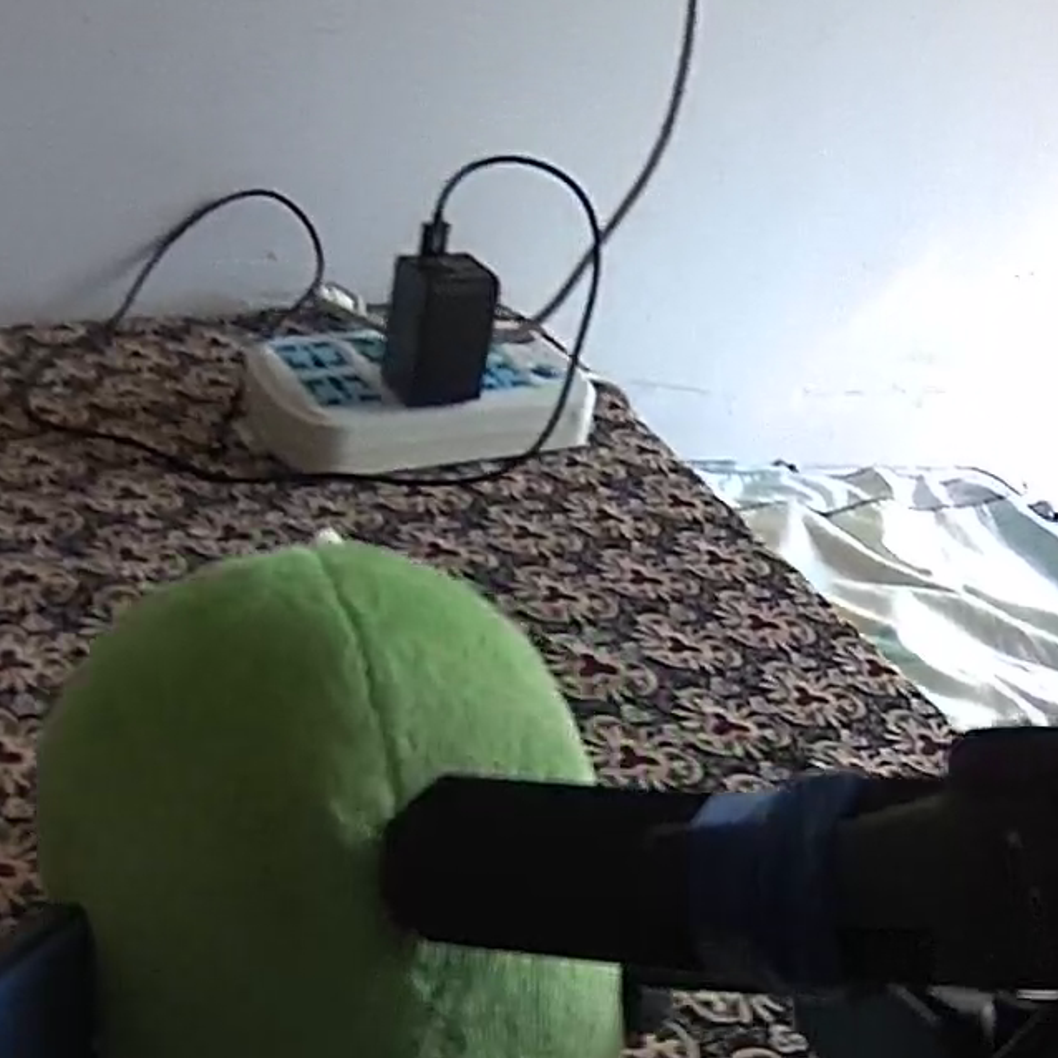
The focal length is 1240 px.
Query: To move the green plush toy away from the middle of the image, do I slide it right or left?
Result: left
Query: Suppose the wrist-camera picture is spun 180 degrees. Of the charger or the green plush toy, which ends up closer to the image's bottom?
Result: the charger
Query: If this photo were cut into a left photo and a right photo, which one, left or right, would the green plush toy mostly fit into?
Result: left
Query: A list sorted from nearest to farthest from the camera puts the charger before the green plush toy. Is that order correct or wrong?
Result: wrong
